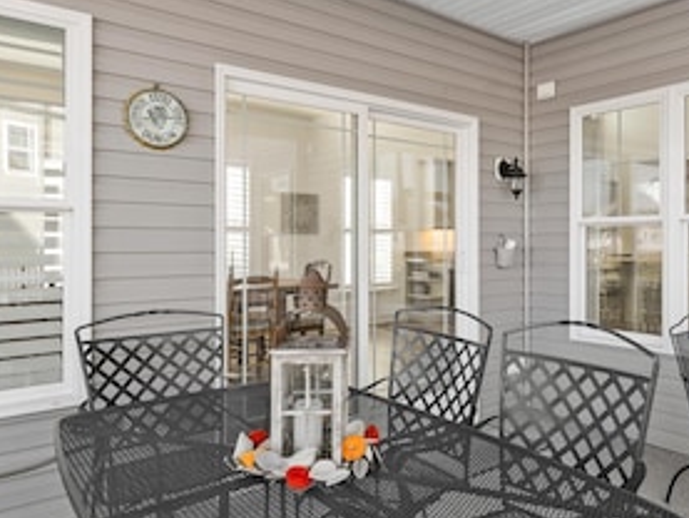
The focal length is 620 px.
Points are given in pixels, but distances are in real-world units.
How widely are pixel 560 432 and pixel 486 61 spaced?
3.51 m

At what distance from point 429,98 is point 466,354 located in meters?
2.43

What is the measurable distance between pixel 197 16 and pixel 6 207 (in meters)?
1.36

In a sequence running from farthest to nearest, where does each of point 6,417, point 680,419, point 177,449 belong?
point 680,419 → point 6,417 → point 177,449

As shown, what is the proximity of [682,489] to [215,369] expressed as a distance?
9.01 ft

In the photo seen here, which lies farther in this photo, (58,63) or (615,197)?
(615,197)

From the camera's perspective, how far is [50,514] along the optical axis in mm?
3226

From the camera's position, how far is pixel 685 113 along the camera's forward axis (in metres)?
3.88

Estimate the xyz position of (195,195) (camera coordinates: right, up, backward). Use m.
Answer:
(-0.75, 0.36, -3.54)

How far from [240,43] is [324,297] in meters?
1.60

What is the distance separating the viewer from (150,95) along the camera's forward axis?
3.36m

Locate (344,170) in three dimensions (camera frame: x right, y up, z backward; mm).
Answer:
(51, 597, -4162)

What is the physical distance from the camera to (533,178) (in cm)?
497

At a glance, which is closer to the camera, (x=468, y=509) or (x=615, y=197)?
(x=468, y=509)

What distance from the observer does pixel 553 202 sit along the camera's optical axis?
190 inches

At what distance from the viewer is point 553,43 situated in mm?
4774

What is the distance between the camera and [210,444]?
2101 mm

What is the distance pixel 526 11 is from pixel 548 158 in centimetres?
119

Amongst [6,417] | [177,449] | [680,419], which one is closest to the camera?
[177,449]

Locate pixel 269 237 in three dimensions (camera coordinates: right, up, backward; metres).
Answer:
(-0.40, 0.14, -3.89)

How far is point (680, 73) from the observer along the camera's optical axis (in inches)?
152

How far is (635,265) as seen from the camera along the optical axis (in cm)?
429

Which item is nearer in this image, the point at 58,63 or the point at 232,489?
the point at 232,489
